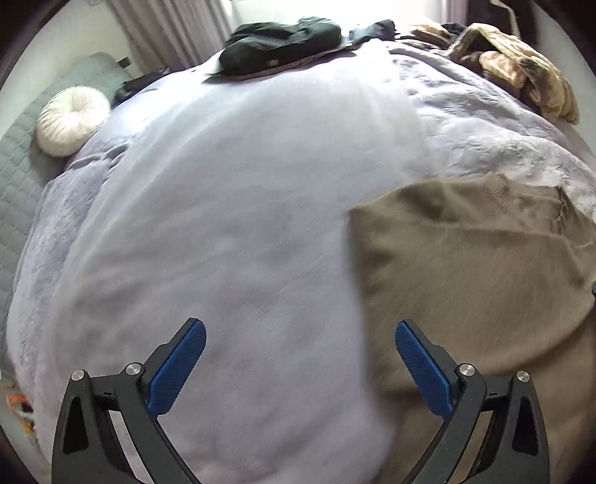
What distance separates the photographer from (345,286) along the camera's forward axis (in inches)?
7.25

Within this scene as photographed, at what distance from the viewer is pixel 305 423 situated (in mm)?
137

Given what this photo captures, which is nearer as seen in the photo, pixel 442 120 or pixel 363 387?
pixel 363 387

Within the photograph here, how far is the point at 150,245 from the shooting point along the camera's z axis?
0.220m

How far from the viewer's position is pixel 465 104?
0.867 feet

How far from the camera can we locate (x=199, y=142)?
11.30 inches

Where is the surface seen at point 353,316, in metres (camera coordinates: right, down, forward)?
(0.042, 0.050, 0.172)

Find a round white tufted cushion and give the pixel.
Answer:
(73, 119)

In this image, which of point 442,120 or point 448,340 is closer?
point 448,340

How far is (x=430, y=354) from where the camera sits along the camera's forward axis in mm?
74

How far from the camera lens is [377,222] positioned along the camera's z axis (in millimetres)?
197

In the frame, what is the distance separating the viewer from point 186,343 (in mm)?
87

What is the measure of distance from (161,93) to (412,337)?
906 mm

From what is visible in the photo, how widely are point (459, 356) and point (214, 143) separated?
1.206ft

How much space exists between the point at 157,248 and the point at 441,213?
300 millimetres

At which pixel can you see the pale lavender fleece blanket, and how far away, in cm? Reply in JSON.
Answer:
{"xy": [238, 209], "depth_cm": 22.4}

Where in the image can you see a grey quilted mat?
[22,175]

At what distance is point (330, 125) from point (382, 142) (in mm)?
72

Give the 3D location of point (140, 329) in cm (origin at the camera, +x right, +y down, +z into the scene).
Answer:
(-16.2, 7.8, 18.3)

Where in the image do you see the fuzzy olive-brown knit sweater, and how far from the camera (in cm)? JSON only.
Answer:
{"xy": [477, 268], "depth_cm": 16.0}

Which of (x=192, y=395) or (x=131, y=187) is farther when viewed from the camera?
(x=131, y=187)
